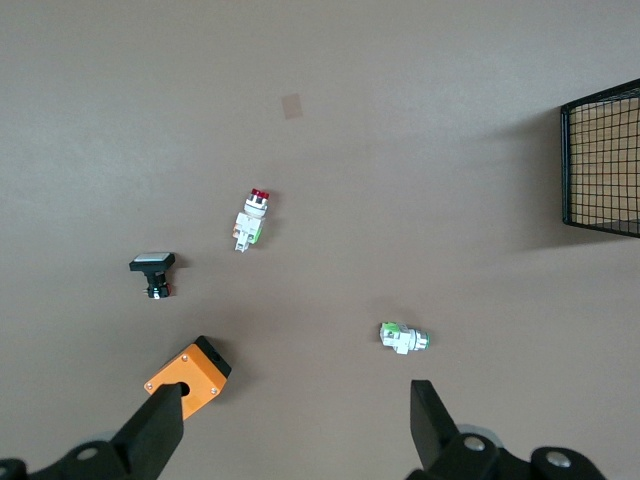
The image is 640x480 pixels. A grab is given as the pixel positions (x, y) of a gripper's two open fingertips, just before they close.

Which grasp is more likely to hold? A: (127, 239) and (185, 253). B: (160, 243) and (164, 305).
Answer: B

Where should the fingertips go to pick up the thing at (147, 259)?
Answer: [[123, 262], [180, 277]]

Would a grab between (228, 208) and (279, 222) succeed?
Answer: Yes

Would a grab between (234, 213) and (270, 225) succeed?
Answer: Yes

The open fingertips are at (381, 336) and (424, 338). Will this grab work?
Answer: No

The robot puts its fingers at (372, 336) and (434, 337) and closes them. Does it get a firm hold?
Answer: Yes

